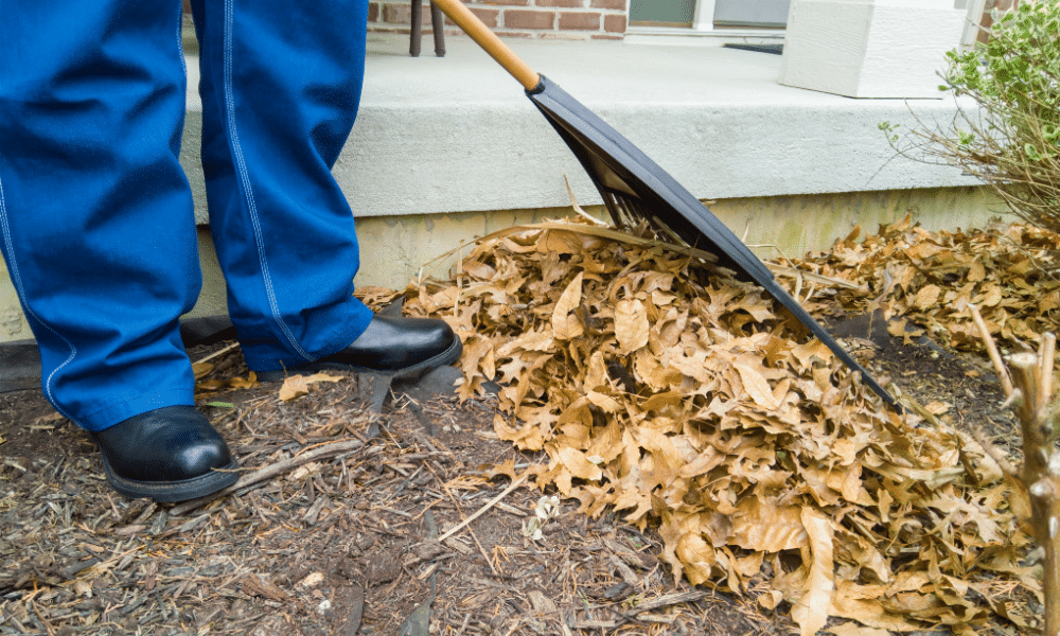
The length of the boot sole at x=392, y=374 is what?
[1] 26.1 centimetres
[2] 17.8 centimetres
[1] 26.1 centimetres
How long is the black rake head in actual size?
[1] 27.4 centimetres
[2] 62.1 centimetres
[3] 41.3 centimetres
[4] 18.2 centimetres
[2] 62.1 centimetres
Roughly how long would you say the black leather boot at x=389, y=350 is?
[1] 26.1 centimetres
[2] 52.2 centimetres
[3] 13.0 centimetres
[1] 26.1 centimetres
